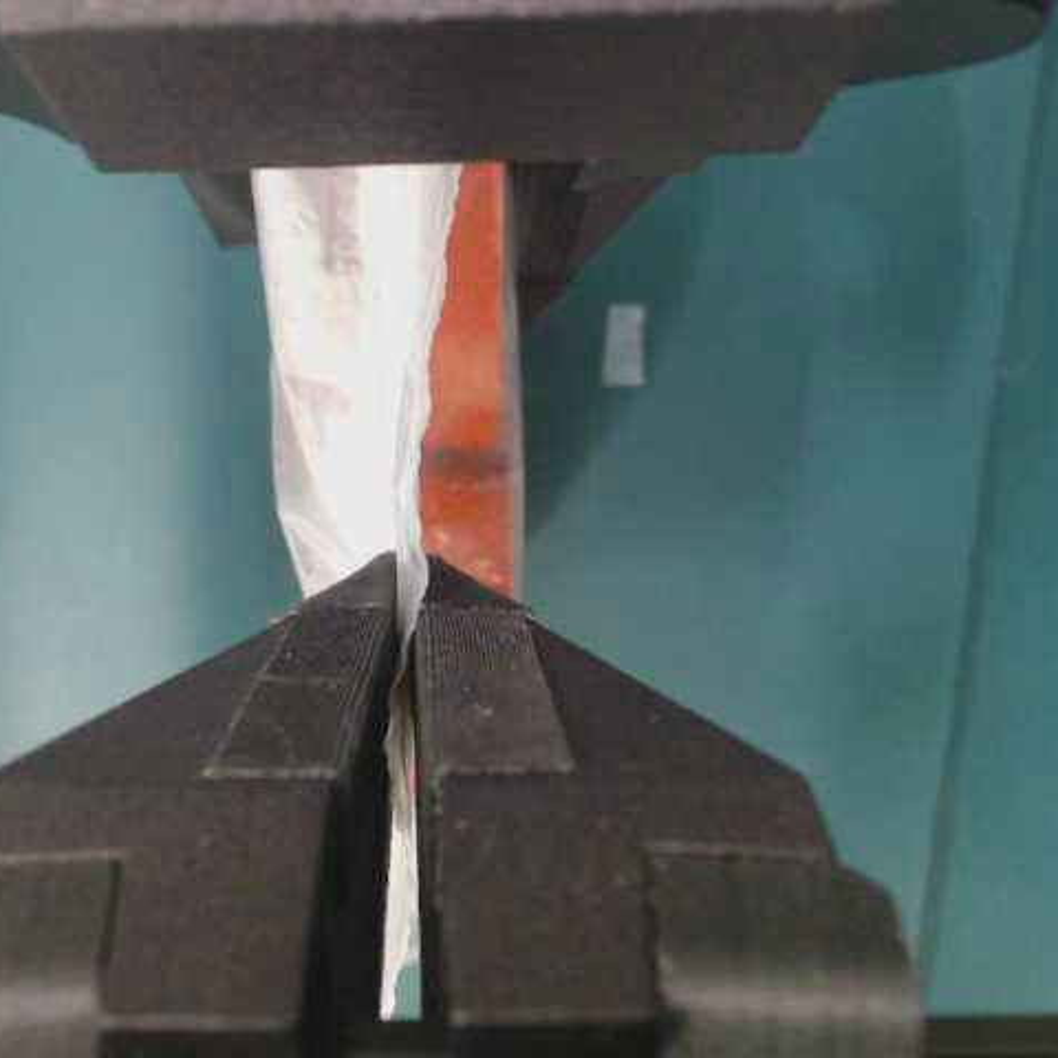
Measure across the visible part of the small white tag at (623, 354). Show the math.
Actual size ≈ 1.9 cm
Opposite edges: (623, 305), (623, 386)
Apparent size = 386 - 305 = 81 px
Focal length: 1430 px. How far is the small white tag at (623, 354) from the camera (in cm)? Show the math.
Distance = focal length × actual size / apparent size = 1430 × 1.9 / 81 = 33.5 cm
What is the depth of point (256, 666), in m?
0.108
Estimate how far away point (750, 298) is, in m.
0.327
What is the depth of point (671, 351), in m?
0.332
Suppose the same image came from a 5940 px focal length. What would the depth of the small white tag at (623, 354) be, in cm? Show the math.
Distance = focal length × actual size / apparent size = 5940 × 1.9 / 81 = 139.3 cm
